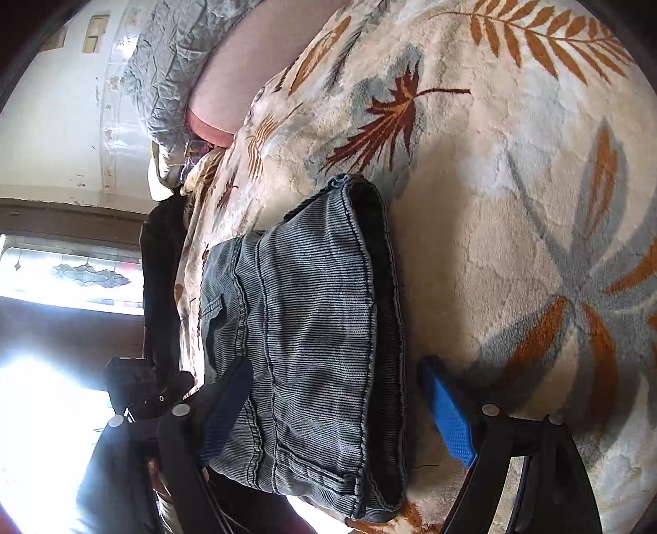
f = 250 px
Query: Find the depth of point (222, 146). No need to be exact. Spell it out.
Result: Six hundred four millimetres.
Query: Using depth, how far is point (403, 431) from the dark cloth at (160, 263)? No need to be exact. Spell it out.
Result: Eight hundred thirty millimetres.
Query: Quick one: depth of the blanket at (513, 206)? No need to be exact. Spell it out.
Result: Eighty-two millimetres.
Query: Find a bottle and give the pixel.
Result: Not visible.
Query: How far off is the pants at (312, 337) from point (350, 505)? No need to be exact. Spell it out.
Result: Eighty-nine millimetres.
